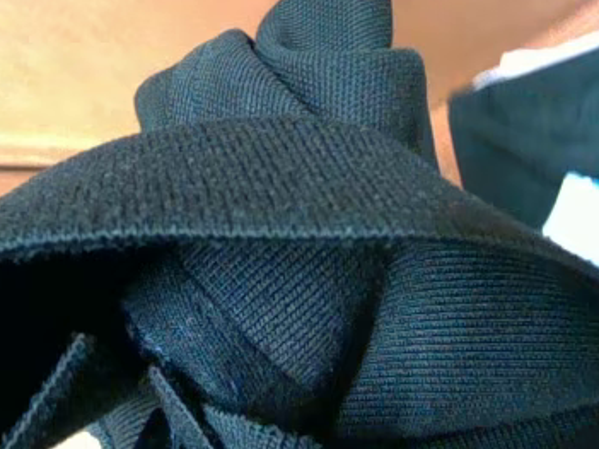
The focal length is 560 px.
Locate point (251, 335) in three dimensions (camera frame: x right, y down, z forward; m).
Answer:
(-0.009, 0.020, 0.097)

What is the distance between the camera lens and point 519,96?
332 mm

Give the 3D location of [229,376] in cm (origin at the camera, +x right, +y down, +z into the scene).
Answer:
(-1.2, 2.7, 9.5)

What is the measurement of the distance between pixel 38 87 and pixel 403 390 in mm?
287

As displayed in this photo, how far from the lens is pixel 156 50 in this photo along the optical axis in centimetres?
30.4

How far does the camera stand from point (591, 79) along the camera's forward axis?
304 millimetres

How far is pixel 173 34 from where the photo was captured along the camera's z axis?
297 millimetres

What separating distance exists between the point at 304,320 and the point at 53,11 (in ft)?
0.764

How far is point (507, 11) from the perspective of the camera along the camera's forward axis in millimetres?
357

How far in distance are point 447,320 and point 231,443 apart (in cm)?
4.5

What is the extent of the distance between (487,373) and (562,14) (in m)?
0.347

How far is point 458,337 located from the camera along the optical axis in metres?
0.102

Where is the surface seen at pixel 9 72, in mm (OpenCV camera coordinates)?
(-157, -82, 289)

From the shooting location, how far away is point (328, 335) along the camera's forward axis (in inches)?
3.85

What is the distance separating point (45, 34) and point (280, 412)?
0.823ft

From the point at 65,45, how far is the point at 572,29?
0.323 metres

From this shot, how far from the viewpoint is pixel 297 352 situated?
9.7cm

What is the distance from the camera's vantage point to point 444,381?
101 mm
